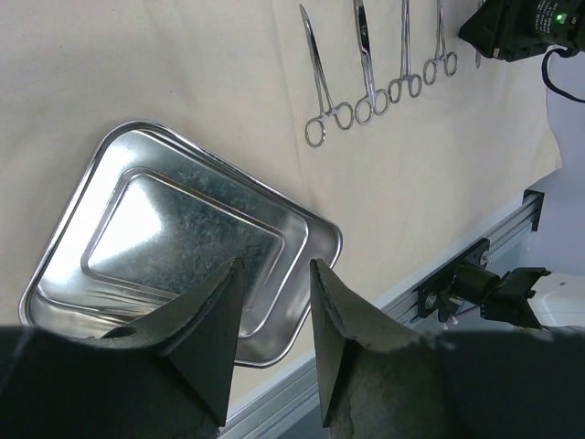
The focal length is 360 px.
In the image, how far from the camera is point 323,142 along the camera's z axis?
36.3 centimetres

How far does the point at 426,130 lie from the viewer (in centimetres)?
45.7

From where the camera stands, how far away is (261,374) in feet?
1.364

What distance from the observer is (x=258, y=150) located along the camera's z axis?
0.323 meters

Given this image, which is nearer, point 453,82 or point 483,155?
point 453,82

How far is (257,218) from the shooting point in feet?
1.132

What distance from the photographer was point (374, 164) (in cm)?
41.9

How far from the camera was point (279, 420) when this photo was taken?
0.465m

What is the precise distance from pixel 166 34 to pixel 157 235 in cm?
15.1

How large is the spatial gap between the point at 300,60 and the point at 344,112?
74 millimetres

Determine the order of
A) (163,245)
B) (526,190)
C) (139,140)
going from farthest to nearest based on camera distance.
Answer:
(526,190) → (163,245) → (139,140)

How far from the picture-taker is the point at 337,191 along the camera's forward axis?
0.398 m

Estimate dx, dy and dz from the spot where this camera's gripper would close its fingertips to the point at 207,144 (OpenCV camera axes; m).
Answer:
(-0.063, -0.081, 0.145)

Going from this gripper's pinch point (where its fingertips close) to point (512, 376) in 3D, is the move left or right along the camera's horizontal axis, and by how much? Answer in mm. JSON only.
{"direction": "right", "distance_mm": 24}

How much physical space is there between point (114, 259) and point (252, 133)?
0.153 m

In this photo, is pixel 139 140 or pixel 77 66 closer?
pixel 77 66

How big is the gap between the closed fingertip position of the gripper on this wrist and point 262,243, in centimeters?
21.0

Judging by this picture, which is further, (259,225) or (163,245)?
(259,225)

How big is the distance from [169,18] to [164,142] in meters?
0.085

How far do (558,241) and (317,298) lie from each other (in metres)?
0.862

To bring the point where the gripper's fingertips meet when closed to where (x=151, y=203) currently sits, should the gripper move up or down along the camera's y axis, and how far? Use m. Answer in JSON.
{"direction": "up", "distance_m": 0.033}

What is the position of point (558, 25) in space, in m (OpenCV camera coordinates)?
(0.237, -0.175, 0.315)

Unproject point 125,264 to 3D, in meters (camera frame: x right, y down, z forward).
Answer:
(-0.131, 0.033, 0.284)

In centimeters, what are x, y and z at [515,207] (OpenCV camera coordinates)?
(43.7, -3.2, 69.4)

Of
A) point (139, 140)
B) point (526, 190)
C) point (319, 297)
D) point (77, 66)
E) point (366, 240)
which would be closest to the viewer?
point (319, 297)

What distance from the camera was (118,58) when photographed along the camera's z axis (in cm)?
23.9

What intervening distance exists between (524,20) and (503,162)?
12.17 inches
